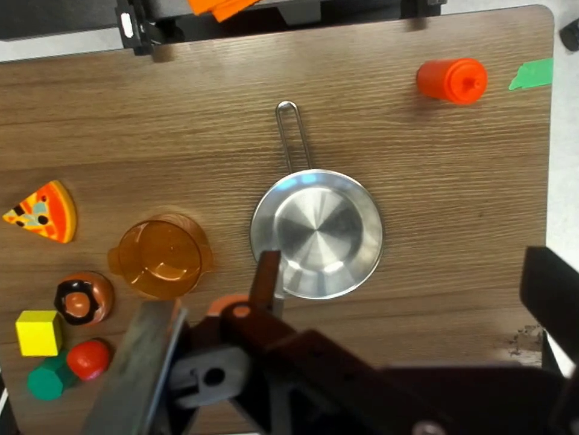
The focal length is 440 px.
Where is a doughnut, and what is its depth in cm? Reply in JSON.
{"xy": [99, 295], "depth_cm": 46.9}
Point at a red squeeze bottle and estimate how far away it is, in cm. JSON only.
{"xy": [458, 81], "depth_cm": 34.2}
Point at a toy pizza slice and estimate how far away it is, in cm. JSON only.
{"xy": [47, 211], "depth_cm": 45.0}
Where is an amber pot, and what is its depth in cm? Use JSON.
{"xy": [161, 254], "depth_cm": 47.1}
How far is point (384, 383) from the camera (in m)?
0.081
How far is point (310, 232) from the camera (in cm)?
46.8
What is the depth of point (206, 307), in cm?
49.5
